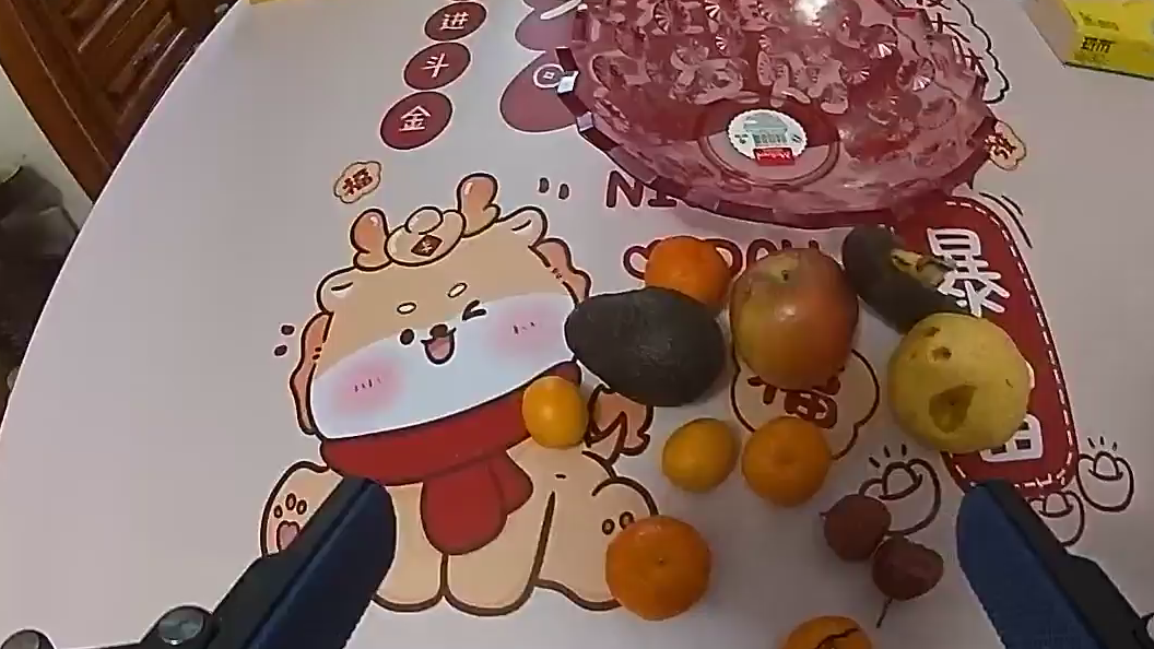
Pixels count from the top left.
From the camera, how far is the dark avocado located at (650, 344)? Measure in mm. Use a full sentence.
Relative to the camera, the dark avocado located at (650, 344) sits at a depth of 308 millimetres.
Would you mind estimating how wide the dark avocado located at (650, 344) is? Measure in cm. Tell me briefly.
The dark avocado located at (650, 344) is roughly 7.3 centimetres across.
